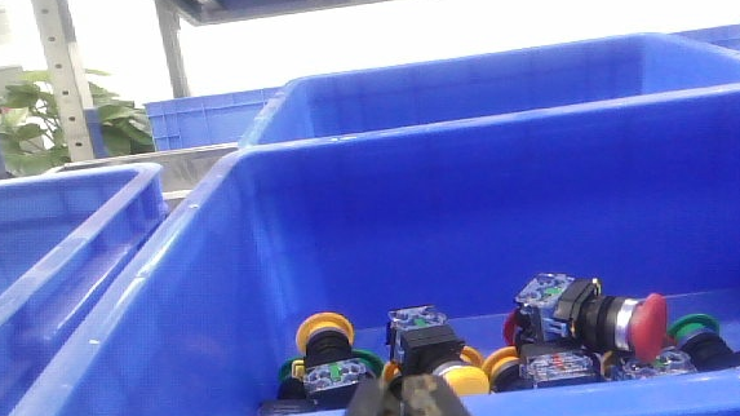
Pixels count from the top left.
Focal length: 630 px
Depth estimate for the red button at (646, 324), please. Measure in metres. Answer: Roughly 0.343 metres.
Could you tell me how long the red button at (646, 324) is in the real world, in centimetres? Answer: 3.7 centimetres.
